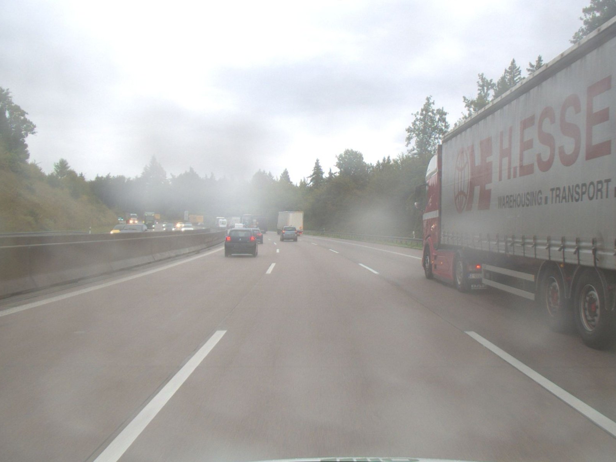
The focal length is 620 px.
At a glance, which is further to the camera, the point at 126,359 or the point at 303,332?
the point at 303,332

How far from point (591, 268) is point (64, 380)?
21.8 feet

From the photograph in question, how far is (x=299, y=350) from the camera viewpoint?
780cm

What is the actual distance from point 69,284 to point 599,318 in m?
13.2

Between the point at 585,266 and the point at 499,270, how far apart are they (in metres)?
5.64

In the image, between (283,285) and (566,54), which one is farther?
(283,285)

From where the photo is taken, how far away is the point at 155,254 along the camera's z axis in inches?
1063

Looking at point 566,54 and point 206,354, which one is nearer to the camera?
point 206,354

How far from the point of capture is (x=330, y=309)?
38.7ft

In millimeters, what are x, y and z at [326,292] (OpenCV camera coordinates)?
(442, 1399, 14764)

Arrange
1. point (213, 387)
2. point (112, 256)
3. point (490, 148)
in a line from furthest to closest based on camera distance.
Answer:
point (112, 256) → point (490, 148) → point (213, 387)

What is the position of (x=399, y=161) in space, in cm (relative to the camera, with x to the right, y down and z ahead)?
(1097, -788, 7402)

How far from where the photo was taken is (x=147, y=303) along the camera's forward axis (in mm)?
12450

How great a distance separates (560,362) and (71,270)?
1374cm

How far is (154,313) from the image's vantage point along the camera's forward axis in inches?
440

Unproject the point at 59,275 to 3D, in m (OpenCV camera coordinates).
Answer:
(-6.46, 1.10, 16.55)

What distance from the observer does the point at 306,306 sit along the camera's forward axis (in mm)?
12102

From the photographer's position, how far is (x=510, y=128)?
1153 centimetres

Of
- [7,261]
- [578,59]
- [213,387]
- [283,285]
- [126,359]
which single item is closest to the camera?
[213,387]

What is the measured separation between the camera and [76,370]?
680 cm

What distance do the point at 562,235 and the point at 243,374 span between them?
516 centimetres

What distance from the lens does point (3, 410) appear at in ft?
17.6

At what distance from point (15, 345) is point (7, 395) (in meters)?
2.51
